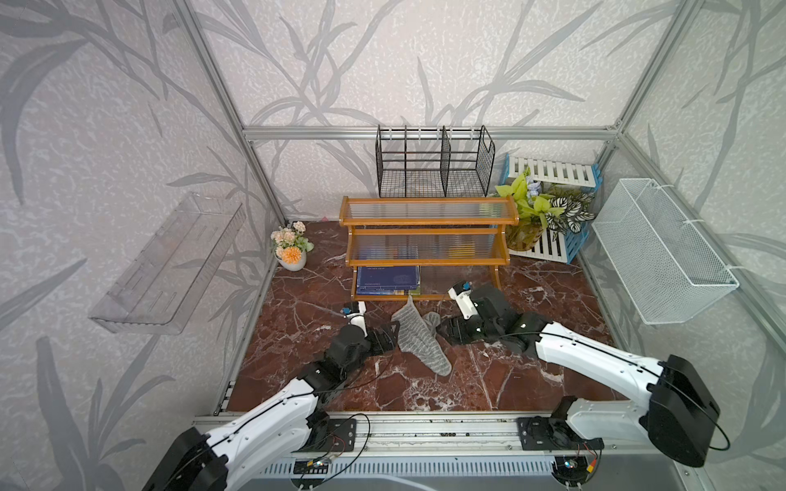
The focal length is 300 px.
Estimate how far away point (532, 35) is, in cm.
78.2
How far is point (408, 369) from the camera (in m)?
0.861
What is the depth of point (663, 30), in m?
0.769
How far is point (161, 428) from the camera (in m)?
0.682
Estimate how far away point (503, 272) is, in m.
1.076
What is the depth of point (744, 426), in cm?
62.4
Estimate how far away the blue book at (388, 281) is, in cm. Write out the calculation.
Edges: (355, 281), (421, 281)
Real size ~ 21.6 cm
Apparent size = 421 - 355 = 66 px
Depth = focal length * real size / apparent size = 300 * 21.6 / 66 = 98.2 cm
